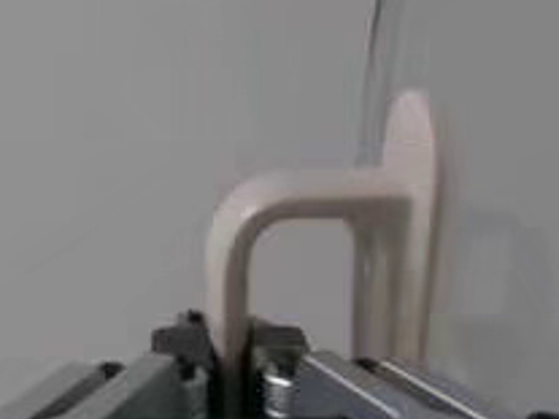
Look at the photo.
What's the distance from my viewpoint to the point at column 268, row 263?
It's about 60.4 centimeters away.
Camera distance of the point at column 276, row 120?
Depth: 57.5 centimeters.
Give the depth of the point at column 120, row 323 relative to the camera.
That's 62.1 centimeters.
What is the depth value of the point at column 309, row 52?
It's about 56.2 centimeters away.
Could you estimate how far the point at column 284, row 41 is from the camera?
I'd say 56.1 centimeters.
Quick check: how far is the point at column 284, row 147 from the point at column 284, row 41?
6.8 centimeters
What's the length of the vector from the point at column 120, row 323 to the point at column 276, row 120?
Roughly 18.1 centimeters.
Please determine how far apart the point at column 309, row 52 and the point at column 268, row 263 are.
roughly 14.4 centimeters
